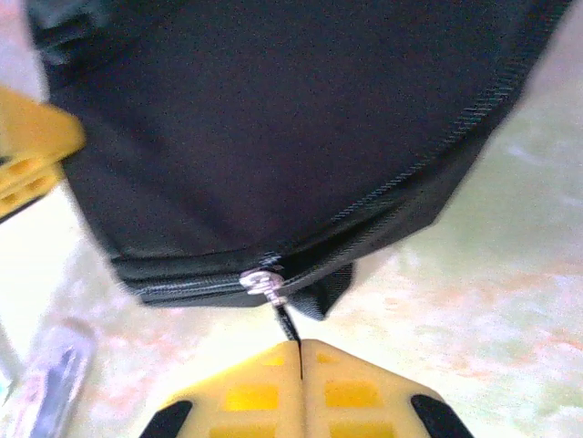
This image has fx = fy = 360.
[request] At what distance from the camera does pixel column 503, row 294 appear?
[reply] 180 mm
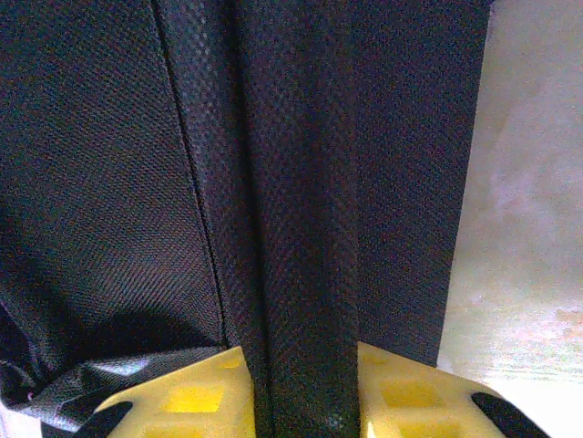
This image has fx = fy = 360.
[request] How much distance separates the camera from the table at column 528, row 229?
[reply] 100 mm
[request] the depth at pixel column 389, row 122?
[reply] 107 mm
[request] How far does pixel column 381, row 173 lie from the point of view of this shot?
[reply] 109 mm
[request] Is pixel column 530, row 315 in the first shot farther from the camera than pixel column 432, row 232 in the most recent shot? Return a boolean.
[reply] True
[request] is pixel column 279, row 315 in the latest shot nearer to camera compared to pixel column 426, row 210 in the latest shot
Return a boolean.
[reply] True
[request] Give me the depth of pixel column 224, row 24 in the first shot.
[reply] 187 mm
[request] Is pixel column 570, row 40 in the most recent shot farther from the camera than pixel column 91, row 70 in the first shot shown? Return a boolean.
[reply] False
